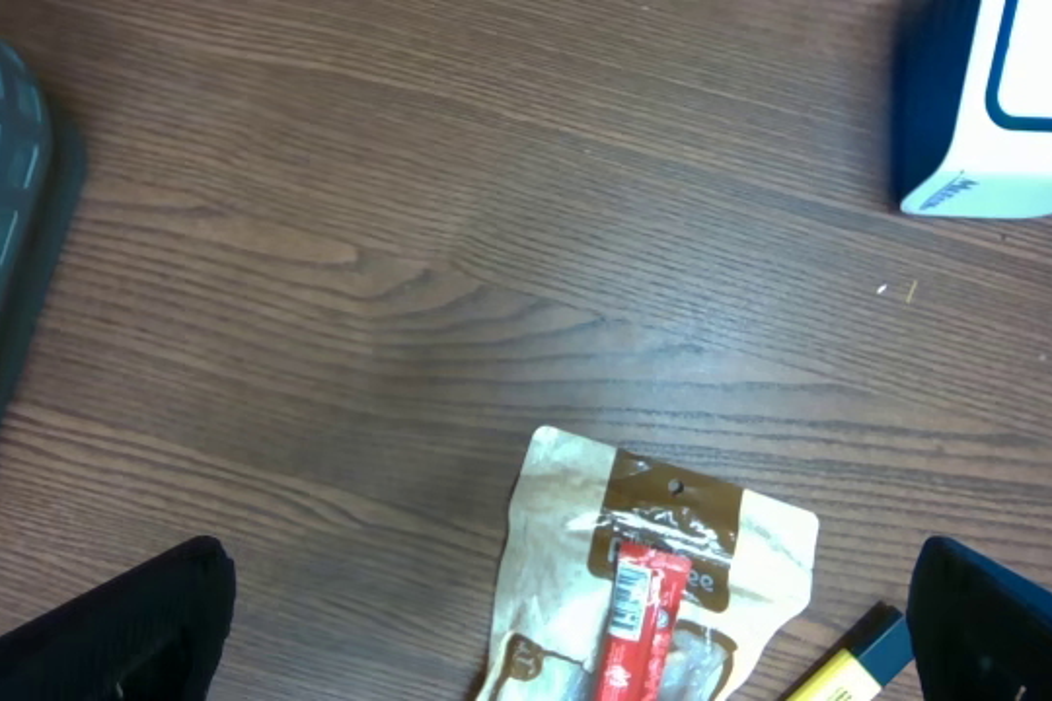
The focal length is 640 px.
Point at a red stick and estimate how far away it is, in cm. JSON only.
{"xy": [647, 587], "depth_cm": 29.1}
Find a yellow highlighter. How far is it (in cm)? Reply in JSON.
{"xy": [842, 668], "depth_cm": 31.3}
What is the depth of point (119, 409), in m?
0.322
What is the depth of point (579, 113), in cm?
33.5
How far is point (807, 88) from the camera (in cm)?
33.9
